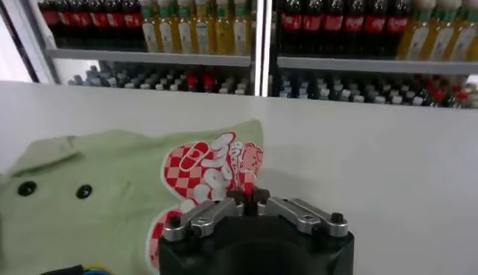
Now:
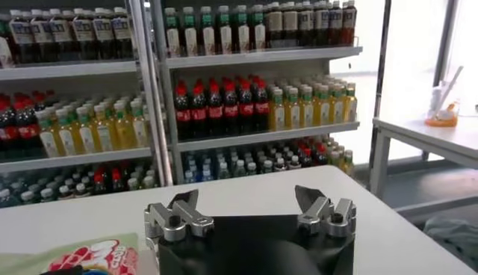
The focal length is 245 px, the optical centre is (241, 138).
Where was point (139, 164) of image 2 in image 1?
[229, 76]
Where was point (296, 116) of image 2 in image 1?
[443, 44]
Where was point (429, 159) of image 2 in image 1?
out of view
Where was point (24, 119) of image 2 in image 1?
[129, 6]
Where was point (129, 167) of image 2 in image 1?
[219, 77]
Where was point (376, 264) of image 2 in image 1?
out of view
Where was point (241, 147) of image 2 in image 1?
[348, 75]
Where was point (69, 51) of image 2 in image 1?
out of view
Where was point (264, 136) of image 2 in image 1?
[388, 64]
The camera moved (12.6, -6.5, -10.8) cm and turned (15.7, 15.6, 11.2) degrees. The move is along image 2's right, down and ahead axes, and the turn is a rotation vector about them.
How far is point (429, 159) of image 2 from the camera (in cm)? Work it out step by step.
Same point in image 1: out of view, so can't triangulate
Estimated depth ≈ 220.5 cm
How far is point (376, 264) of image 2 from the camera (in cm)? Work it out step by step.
Same point in image 1: out of view, so can't triangulate
Estimated depth ≈ 33.9 cm
